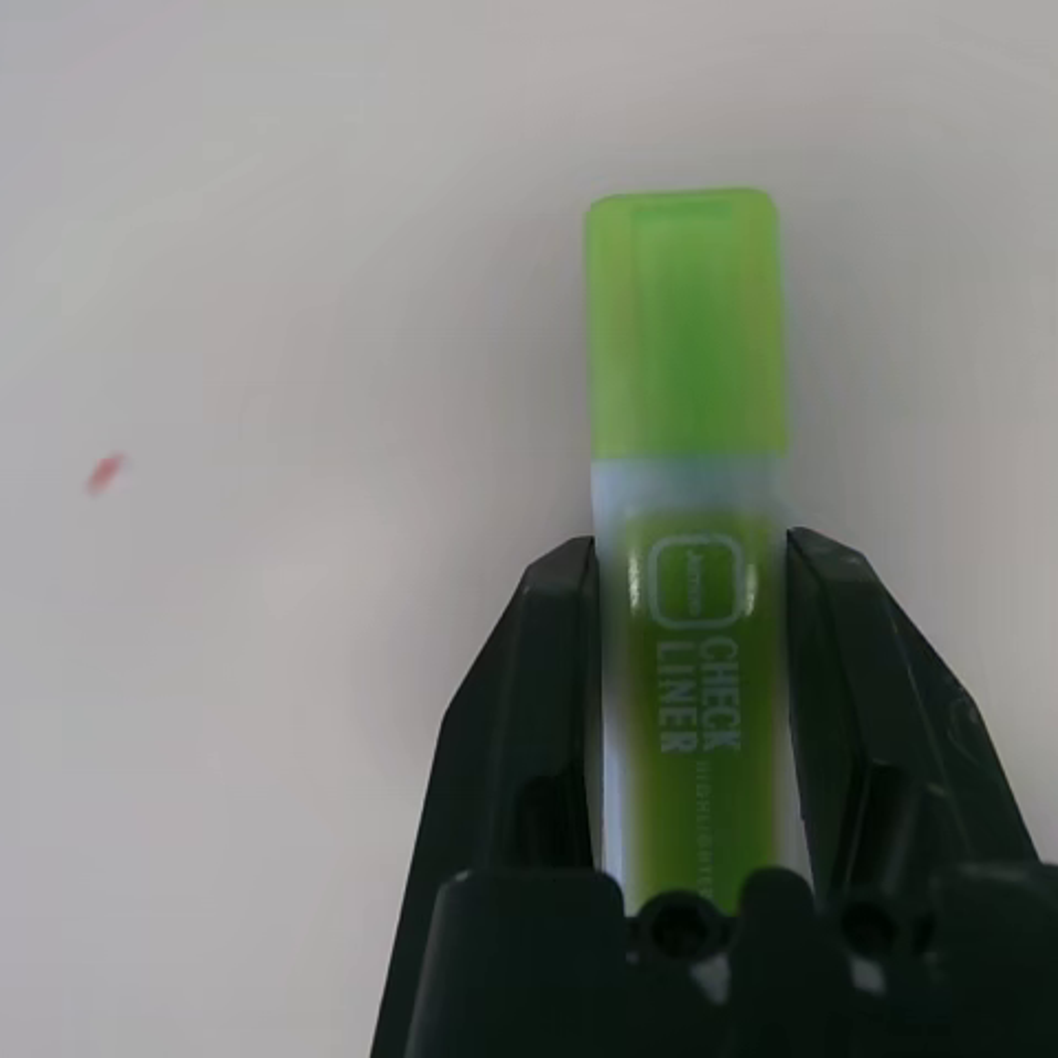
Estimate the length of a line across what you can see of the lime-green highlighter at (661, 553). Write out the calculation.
Real size ≈ 2.3 cm
Opposite edges: (597, 556), (780, 548)
Size in pixels = √((780 - 597)² + (556 - 548)²) = 183 px
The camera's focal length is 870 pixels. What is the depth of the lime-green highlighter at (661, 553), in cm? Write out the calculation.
Distance from the camera = focal length · real size / size in pixels = 870 · 2.3 / 183 = 10.9 cm
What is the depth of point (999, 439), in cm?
13.4
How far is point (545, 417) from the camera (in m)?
0.144
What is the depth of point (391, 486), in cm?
14.9
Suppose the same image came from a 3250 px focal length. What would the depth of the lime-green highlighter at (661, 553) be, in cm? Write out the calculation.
Distance from the camera = focal length · real size / size in pixels = 3250 · 2.3 / 183 = 40.8 cm
